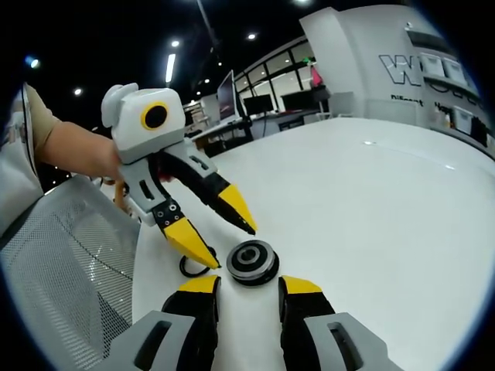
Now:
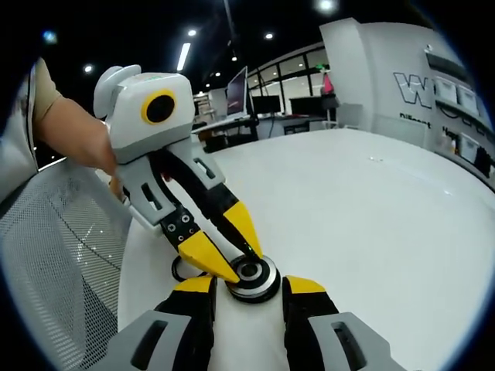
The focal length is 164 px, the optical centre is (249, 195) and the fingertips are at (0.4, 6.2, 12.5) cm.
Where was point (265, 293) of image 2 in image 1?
[262, 275]
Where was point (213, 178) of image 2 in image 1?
[207, 169]
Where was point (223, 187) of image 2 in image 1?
[217, 175]
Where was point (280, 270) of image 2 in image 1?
[278, 253]
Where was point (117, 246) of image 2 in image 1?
[129, 261]
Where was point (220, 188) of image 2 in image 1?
[214, 176]
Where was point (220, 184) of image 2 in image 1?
[213, 173]
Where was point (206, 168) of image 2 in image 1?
[201, 163]
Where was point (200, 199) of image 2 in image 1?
[198, 188]
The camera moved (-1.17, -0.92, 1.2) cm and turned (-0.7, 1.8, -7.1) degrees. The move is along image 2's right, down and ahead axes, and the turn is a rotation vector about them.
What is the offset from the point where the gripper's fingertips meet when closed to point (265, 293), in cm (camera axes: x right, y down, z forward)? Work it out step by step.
In image 1: (262, 275)
Lens distortion: too large to triangulate
Estimated depth ≈ 10.4 cm
Right of the camera ≈ 1.1 cm
Down from the camera ≈ 7.2 cm
Offset = (right, down, depth) - fingertips = (1.1, 7.2, 10.4) - (0.4, 6.2, 12.5) = (0.7, 1.0, -2.1) cm
Would closing now pinch that exact spot? maybe
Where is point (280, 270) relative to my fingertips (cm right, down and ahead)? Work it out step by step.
In image 1: (278, 253)
Lens distortion: too large to triangulate
Estimated depth ≈ 13.5 cm
Right of the camera ≈ 2.8 cm
Down from the camera ≈ 6.8 cm
Offset = (right, down, depth) - fingertips = (2.8, 6.8, 13.5) - (0.4, 6.2, 12.5) = (2.4, 0.6, 1.0) cm
Would closing now pinch that exact spot? maybe
